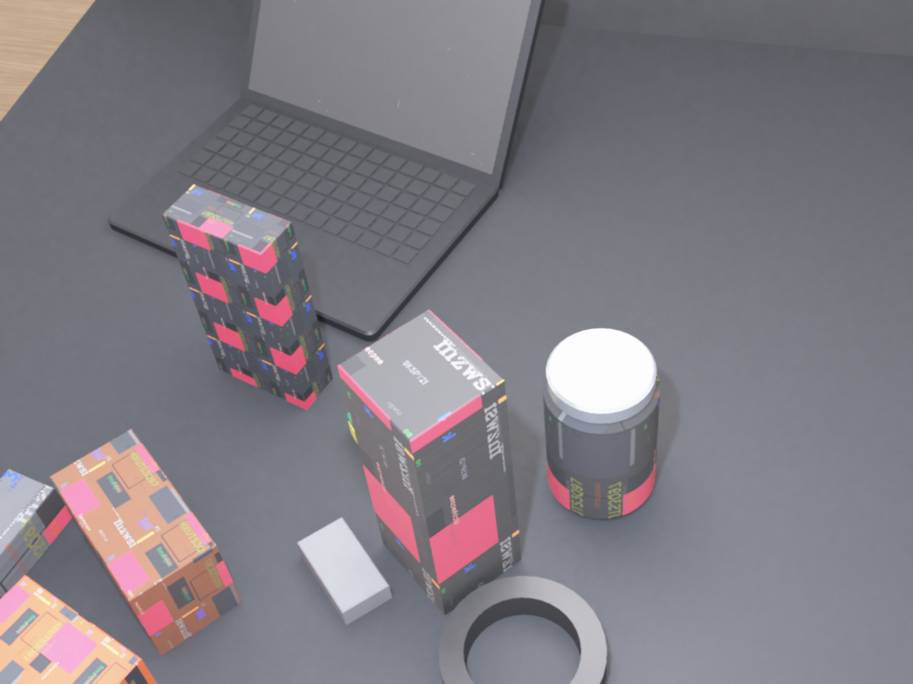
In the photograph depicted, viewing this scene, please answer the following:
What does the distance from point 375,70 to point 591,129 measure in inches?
8.28

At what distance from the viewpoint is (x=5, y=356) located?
102.8 cm

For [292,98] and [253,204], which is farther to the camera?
[292,98]

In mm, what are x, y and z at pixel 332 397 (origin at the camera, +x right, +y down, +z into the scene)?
(-99, 44, 967)

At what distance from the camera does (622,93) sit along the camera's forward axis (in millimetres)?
1183

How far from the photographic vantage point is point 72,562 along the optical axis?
2.914 feet

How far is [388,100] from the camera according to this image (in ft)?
3.705

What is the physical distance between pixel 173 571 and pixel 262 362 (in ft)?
0.686

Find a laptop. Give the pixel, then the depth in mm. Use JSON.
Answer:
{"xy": [361, 140], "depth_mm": 1153}

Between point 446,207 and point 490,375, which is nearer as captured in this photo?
point 490,375

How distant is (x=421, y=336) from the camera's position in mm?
731

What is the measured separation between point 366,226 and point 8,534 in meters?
0.398

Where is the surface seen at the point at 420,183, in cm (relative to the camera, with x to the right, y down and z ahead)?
(-3.3, -14.4, 110.4)

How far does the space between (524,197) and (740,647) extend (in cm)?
46.4

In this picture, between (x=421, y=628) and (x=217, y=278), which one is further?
(x=217, y=278)

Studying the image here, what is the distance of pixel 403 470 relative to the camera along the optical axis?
28.50 inches

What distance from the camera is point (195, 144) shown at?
3.843 ft

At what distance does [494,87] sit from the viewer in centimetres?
107.1
